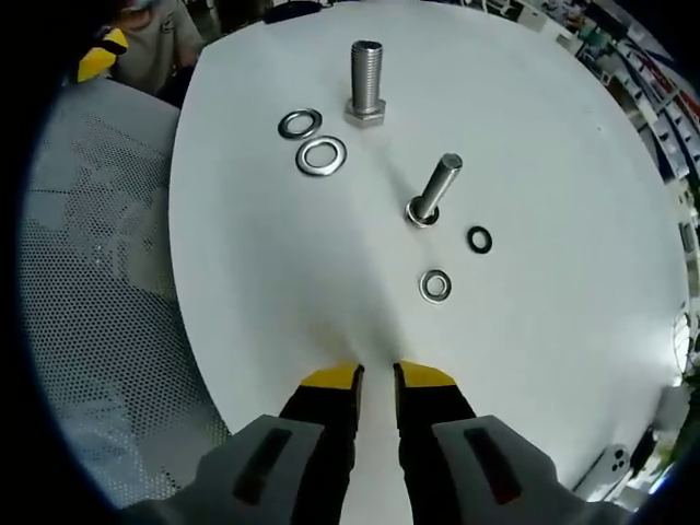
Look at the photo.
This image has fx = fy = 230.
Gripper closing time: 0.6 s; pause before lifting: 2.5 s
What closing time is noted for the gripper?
The noted gripper closing time is 0.6 s.
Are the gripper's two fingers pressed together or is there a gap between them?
There is a gap between the gripper's two fingers.
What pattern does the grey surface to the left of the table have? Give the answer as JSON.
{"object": "grey surface left of the table", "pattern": "many small dots or holes, like mesh"}
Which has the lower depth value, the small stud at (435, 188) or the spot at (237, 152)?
The closer one is the small stud at (435, 188).
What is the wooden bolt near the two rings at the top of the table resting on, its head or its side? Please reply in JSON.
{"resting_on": "its head", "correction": "the bolt is metal, not wooden"}
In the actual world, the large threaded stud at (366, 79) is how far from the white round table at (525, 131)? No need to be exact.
About 164 millimetres.
